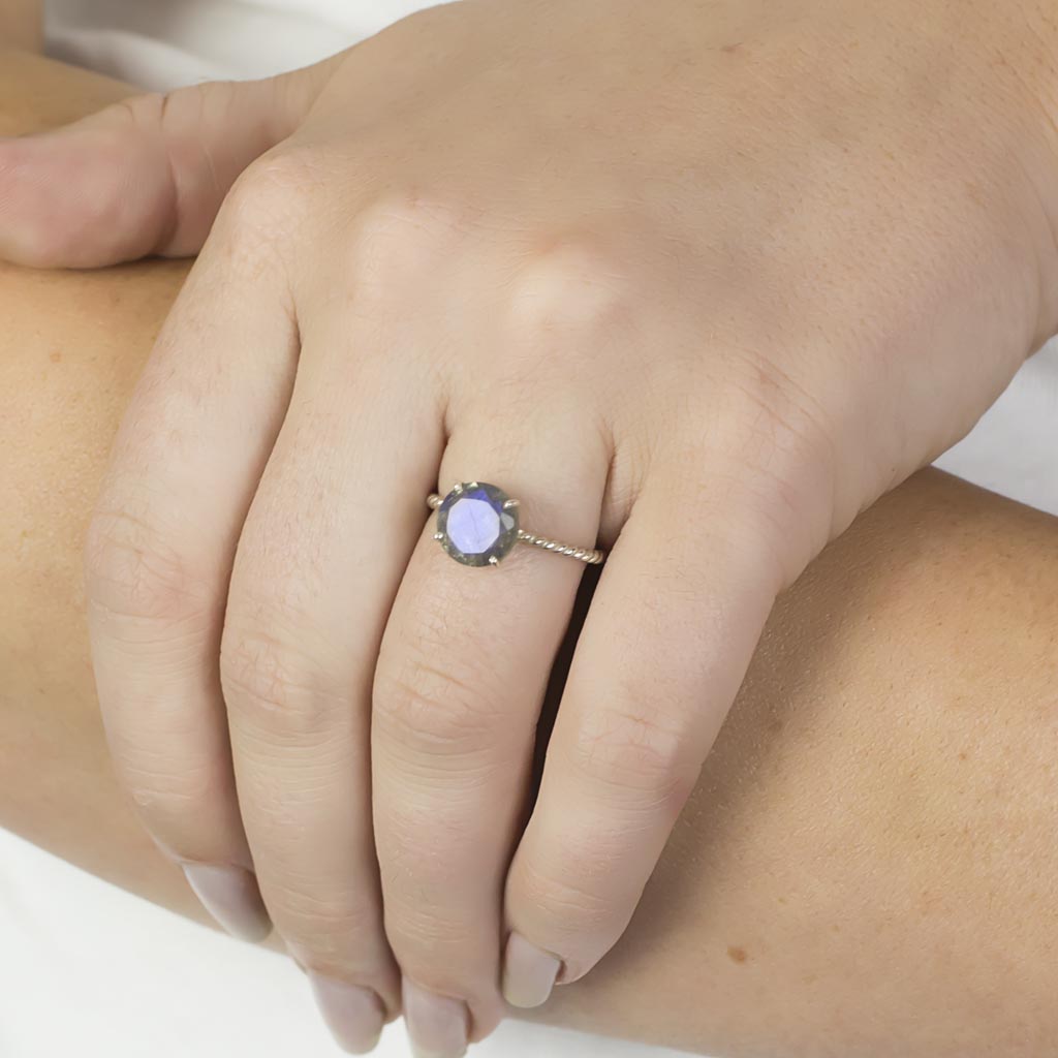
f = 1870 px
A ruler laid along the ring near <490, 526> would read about 19 millimetres.
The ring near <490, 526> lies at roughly 191 millimetres from the camera.
